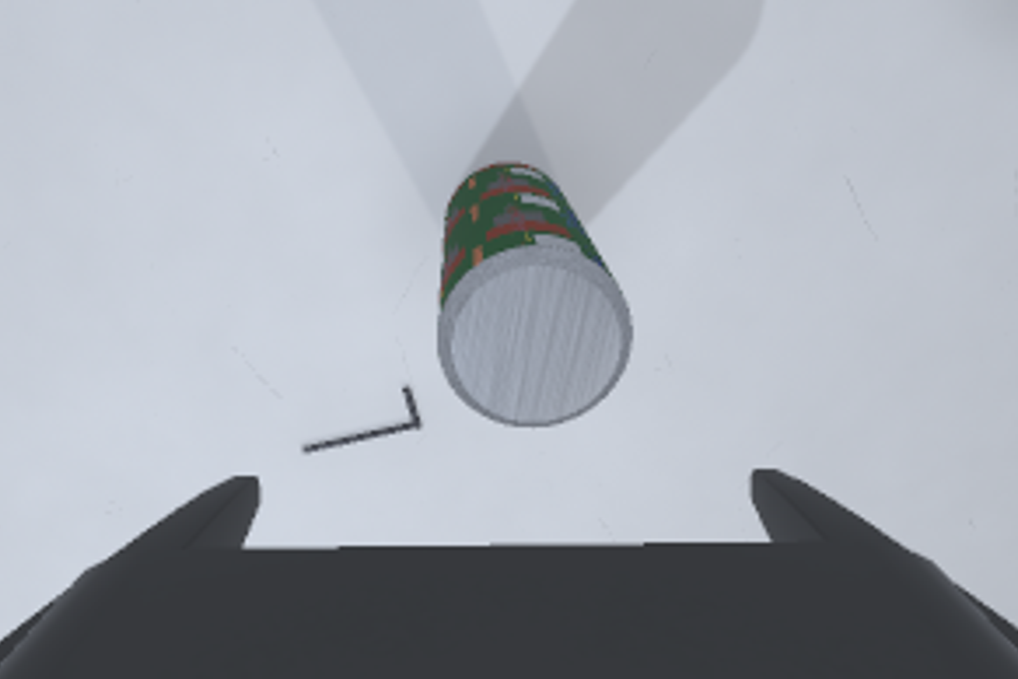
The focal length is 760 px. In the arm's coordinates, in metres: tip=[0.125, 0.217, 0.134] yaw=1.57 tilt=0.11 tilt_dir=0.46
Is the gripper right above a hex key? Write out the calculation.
Hex key: pixel (376, 432)
Going straight down, the gripper lands at: (486, 306)
Error right in the image ~ -0.050 m
Error up in the image ~ -0.109 m
Image right, in the arm's axes = (cos(yaw), sin(yaw)) = (cos(1.57), sin(1.57)) = (0.001, 1.000)
Image up, in the arm's axes = (-sin(yaw), cos(yaw)) = (-1.000, 0.001)
Move = error right * image right + error up * image up = -0.050 * (0.001, 1.000) + (-0.109) * (-1.000, 0.001) = (0.109, -0.050) m
Target = tip + move = (0.125, 0.217) + (0.109, -0.050) = (0.234, 0.167) m
Length of the move = sqrt(0.109**2 + (-0.050)**2) = 0.120 m
Lined up (within 0.02 m)? 0.120 >= 0.02, so no
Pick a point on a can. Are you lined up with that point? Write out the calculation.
Can: pixel (526, 302)
Going straight down, the gripper lands at: (486, 306)
Error right in the image ~ 0.010 m
Error up in the image ~ 0.001 m
Image right, in the arm's axes = (cos(yaw), sin(yaw)) = (cos(1.57), sin(1.57)) = (0.001, 1.000)
Image up, in the arm's axes = (-sin(yaw), cos(yaw)) = (-1.000, 0.001)
Move = error right * image right + error up * image up = 0.010 * (0.001, 1.000) + 0.001 * (-1.000, 0.001) = (-0.001, 0.010) m
Target = tip + move = (0.125, 0.217) + (-0.001, 0.010) = (0.124, 0.227) m
Length of the move = sqrt((-0.001)**2 + 0.010**2) = 0.010 m
Lined up (within 0.02 m)? 0.010 < 0.02, so yes
